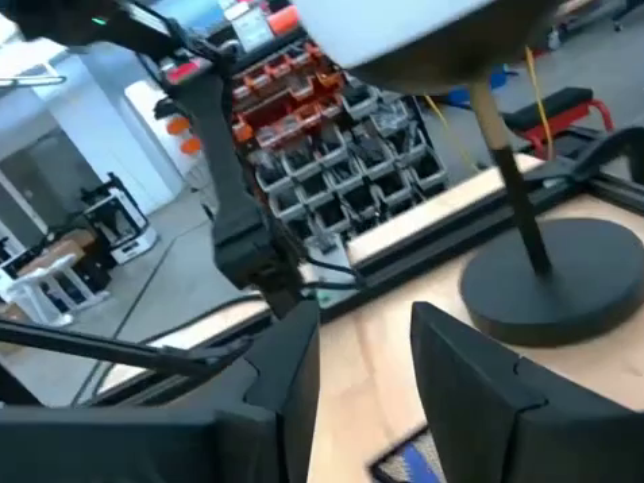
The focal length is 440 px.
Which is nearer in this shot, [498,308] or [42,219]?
[498,308]

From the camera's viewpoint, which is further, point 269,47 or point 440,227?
point 269,47

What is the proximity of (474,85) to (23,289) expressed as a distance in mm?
4527

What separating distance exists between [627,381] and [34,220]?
5673 millimetres

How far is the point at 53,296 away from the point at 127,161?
5.884 ft

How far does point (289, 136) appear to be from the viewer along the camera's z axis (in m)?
2.007

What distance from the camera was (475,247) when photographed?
1.648 ft

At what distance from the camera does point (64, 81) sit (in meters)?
4.781

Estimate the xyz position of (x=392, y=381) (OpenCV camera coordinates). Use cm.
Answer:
(6.3, 12.5, 39.3)

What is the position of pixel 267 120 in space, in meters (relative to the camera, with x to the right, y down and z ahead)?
(-0.254, -0.566, 2.079)

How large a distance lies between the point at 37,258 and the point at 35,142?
1.299 metres

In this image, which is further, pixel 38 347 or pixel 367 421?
pixel 38 347

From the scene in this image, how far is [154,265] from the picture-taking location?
4.360 meters

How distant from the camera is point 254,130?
2106 millimetres

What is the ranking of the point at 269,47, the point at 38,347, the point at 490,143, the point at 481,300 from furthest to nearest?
the point at 269,47, the point at 38,347, the point at 481,300, the point at 490,143

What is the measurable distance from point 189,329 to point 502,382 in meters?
0.672

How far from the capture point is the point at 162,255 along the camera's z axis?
4527 mm

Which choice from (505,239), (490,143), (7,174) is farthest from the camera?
(7,174)

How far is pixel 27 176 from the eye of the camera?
4.775 metres

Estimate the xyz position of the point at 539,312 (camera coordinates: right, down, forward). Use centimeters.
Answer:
(16.9, 5.5, 34.2)

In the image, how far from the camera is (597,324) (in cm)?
32.3

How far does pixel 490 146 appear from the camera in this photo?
340mm

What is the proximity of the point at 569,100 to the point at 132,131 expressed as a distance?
4578 millimetres
